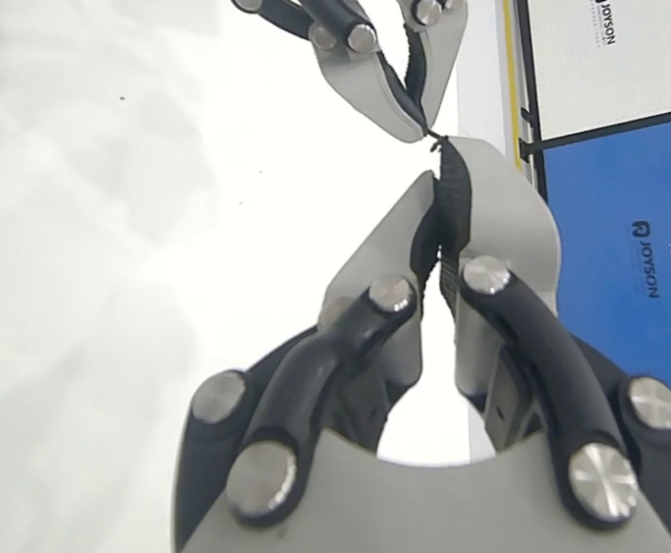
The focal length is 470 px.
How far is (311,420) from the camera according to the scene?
0.247ft

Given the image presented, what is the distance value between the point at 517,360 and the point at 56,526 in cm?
24.6

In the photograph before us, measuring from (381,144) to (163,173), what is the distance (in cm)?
21.7

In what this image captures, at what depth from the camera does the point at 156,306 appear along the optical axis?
28.0 centimetres

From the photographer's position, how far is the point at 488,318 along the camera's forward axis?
0.081 metres

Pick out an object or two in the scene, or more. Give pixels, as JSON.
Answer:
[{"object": "zip tie", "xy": [438, 140]}]

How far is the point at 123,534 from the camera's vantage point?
0.273m

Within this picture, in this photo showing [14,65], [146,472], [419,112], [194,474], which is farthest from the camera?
[146,472]

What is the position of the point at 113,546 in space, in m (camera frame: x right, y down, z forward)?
(-0.096, 0.120, 0.269)

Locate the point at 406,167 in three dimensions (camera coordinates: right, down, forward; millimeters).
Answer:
(78, -116, 456)

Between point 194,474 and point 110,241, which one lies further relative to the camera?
point 110,241

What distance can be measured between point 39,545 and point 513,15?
9.802 ft

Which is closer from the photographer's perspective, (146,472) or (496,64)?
(146,472)

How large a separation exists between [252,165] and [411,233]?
0.776 feet

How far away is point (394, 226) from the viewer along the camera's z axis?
4.38 inches

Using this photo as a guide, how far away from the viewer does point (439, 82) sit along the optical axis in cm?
14.8

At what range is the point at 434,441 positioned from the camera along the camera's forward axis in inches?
18.01

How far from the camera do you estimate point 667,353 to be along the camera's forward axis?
1.842 m
